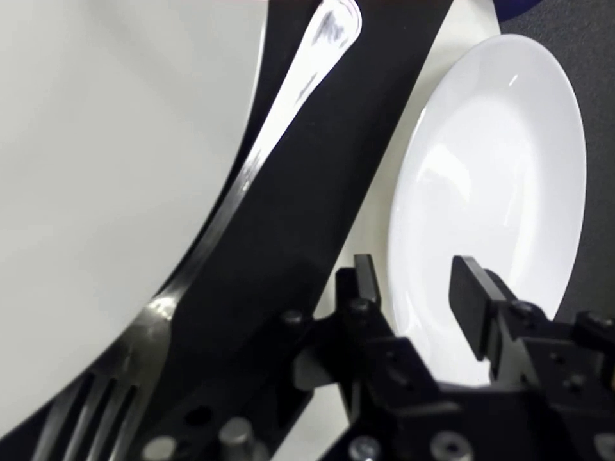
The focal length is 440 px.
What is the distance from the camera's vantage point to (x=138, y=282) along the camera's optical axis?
0.11m

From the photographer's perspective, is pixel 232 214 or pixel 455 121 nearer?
pixel 232 214

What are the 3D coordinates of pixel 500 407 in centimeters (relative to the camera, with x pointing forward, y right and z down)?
(8.4, 3.8, 3.4)

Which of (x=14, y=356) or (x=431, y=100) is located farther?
(x=431, y=100)

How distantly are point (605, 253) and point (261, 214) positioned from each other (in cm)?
291.5

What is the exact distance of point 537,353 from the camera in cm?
9.5

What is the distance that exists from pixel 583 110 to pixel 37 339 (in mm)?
2431

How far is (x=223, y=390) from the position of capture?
0.09 meters

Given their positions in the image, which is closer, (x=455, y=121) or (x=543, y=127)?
(x=455, y=121)

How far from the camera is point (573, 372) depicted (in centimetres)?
8.8

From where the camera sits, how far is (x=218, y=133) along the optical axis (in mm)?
118

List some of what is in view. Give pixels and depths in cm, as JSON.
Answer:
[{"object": "small white plate", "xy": [501, 148], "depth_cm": 24.7}, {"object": "silver fork", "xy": [264, 143], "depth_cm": 14.8}, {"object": "black placemat", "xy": [341, 153], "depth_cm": 17.3}, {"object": "large white plate", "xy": [84, 127], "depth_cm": 10.7}]

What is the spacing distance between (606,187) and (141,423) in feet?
9.19

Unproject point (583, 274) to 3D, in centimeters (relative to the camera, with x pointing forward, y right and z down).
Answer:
(231.8, 150.4, 24.2)

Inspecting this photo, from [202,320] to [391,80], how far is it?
12.3 centimetres

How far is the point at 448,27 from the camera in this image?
20.2 cm

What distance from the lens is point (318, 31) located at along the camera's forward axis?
0.16 metres

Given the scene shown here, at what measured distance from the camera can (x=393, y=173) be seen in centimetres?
19.5
